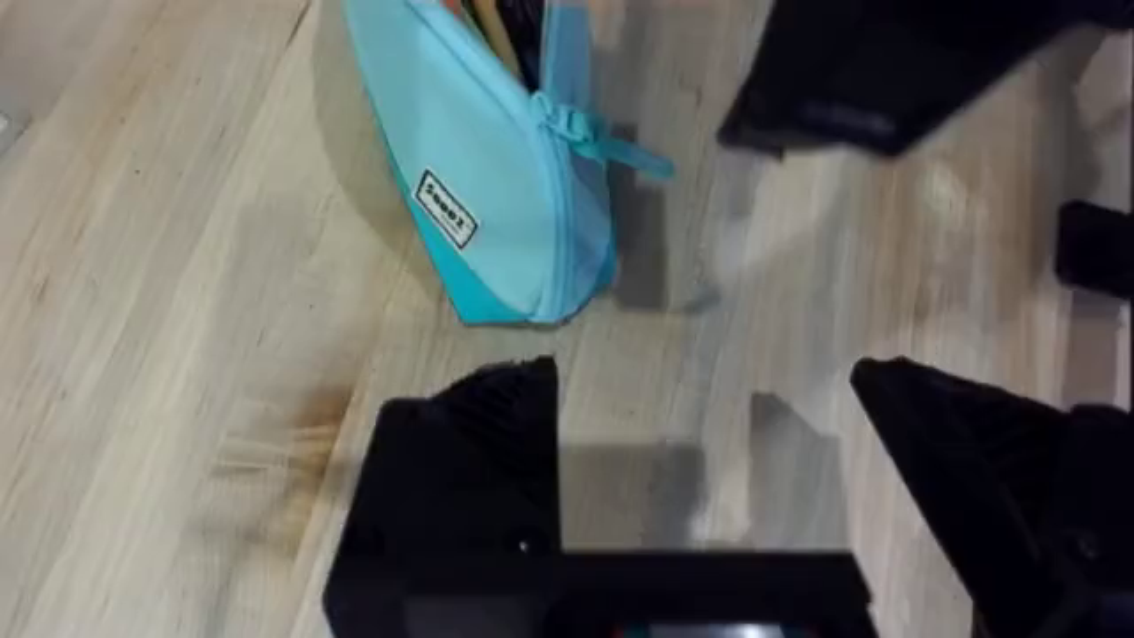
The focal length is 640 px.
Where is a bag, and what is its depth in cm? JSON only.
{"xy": [502, 149], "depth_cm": 23.5}
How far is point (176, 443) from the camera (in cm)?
27.5
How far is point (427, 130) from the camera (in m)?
0.257
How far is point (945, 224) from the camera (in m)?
0.332
